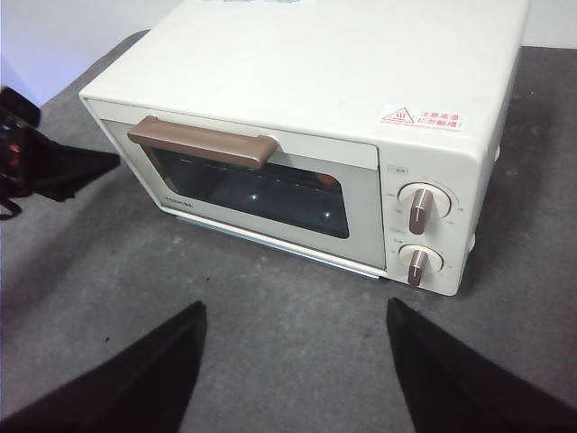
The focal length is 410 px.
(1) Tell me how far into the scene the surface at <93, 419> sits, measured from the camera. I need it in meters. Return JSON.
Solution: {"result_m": 0.067}
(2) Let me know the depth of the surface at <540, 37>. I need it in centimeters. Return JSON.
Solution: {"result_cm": 61.0}
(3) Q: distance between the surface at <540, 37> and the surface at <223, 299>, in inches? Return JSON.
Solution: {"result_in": 23.5}
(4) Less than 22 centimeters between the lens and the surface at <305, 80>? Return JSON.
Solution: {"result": false}
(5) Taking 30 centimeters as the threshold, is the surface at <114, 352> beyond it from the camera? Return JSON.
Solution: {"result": true}
